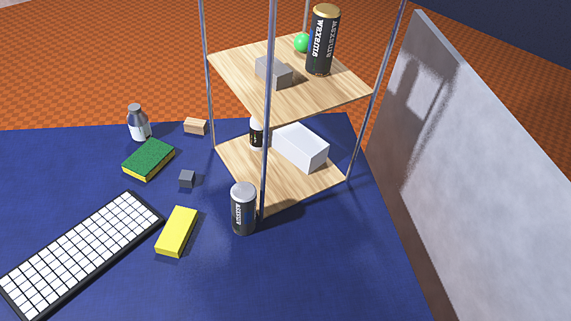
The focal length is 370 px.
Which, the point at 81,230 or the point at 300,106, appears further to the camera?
the point at 81,230

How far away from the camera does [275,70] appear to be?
2.326 ft

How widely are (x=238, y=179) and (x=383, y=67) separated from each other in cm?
43.5

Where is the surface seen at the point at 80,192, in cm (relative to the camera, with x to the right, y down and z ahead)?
(-47.8, 7.5, 86.4)

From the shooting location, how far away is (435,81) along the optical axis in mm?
863

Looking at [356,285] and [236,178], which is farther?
[236,178]

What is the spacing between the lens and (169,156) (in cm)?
94.5

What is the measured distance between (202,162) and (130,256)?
0.29m

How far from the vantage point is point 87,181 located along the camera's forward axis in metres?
0.89

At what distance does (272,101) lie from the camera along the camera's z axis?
0.70 m

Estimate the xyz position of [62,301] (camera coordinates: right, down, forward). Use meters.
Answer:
(-0.413, 0.262, 0.687)

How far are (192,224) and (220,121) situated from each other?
0.36m

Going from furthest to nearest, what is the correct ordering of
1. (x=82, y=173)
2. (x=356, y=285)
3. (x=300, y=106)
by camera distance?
(x=82, y=173) → (x=356, y=285) → (x=300, y=106)

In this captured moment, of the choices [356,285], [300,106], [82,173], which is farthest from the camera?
[82,173]

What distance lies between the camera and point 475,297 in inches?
30.65

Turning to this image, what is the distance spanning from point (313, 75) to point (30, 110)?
229.5 centimetres

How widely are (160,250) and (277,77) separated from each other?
426mm

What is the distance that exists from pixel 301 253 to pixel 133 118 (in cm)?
52.3

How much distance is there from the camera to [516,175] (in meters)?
0.65

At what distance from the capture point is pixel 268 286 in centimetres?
74.9

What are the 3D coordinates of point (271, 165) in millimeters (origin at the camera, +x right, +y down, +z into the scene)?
(-37, 12, 960)

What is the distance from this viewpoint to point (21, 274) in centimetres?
71.1
